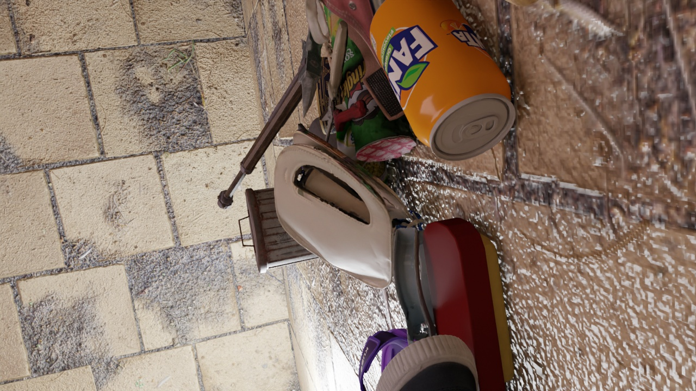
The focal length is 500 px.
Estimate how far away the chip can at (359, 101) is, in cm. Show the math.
Edges: (323, 6), (394, 158)
Physical span across the view ≈ 20.2 cm
Span in the image = √((394 - 323)² + (158 - 6)²) = 168 px
Depth = focal length × physical span / span in the image = 500 × 20.2 / 168 = 60.1 cm
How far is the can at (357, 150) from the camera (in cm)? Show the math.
Edges: (361, 94), (376, 177)
Physical span across the view ≈ 11.5 cm
Span in the image = √((376 - 361)² + (177 - 94)²) = 84 px
Depth = focal length × physical span / span in the image = 500 × 11.5 / 84 = 68.5 cm
